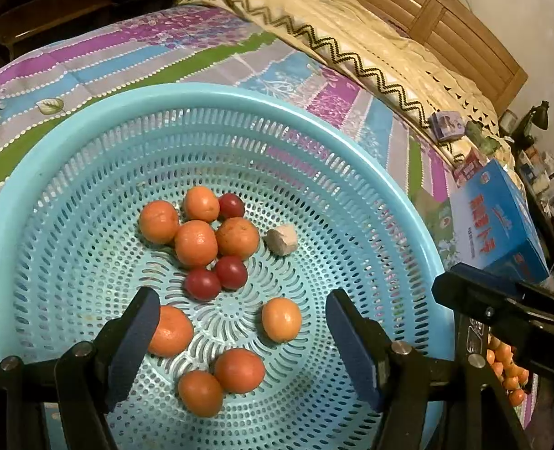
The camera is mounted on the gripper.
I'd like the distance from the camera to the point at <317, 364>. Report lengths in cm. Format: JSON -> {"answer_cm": 25}
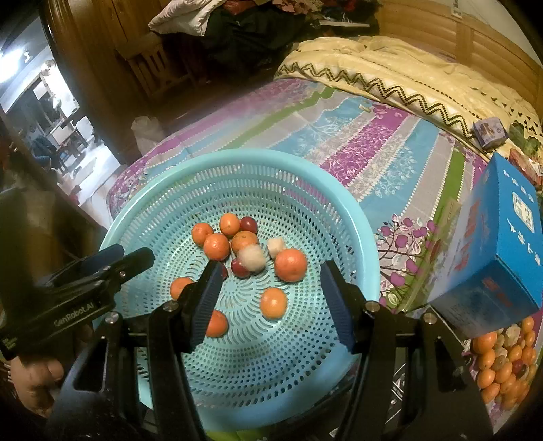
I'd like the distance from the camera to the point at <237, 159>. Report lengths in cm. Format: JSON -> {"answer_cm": 30}
